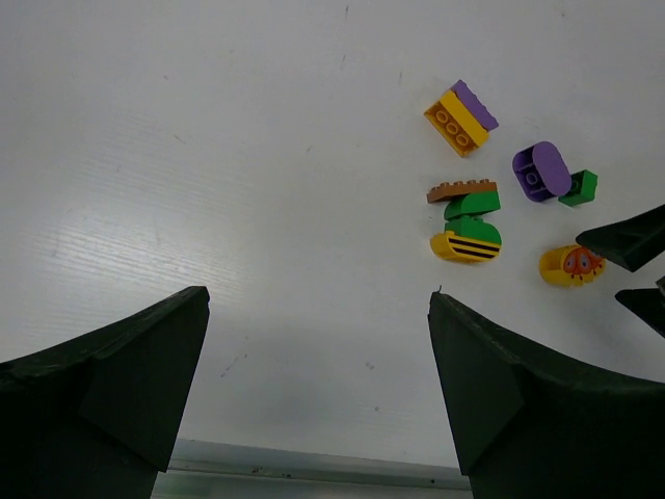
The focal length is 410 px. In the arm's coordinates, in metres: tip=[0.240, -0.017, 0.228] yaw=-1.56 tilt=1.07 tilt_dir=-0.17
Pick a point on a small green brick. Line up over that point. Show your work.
Small green brick: pixel (585, 181)
Spot straight below the gripper: (248, 310)
Error right in the picture: about 0.359 m
Error up in the picture: about 0.145 m
Picture right, in the arm's axes = (cos(yaw), sin(yaw)) = (cos(-1.56), sin(-1.56)) = (0.011, -1.000)
Picture up, in the arm's axes = (-sin(yaw), cos(yaw)) = (1.000, 0.011)
Move = error right * picture right + error up * picture up = 0.359 * (0.011, -1.000) + 0.145 * (1.000, 0.011) = (0.149, -0.357) m
New position = tip + move = (0.240, -0.017) + (0.149, -0.357) = (0.389, -0.374) m
Distance to move = sqrt(0.149^2 + (-0.357)^2) = 0.387 m
Lined up before moving (within 0.02 m)? 0.387 >= 0.02, so no
